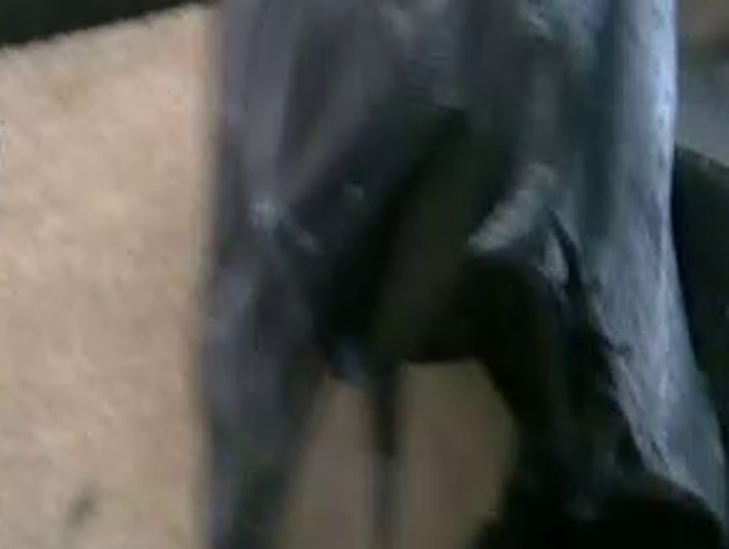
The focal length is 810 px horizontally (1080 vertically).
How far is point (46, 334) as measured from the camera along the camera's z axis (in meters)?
0.455

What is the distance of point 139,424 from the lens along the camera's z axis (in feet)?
1.429

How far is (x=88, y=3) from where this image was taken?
596mm

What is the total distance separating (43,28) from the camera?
58.7cm

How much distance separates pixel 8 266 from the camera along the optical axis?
47.7 centimetres

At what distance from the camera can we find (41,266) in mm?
482

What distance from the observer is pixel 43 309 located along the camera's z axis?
465 mm

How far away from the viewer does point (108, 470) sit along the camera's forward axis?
418 millimetres
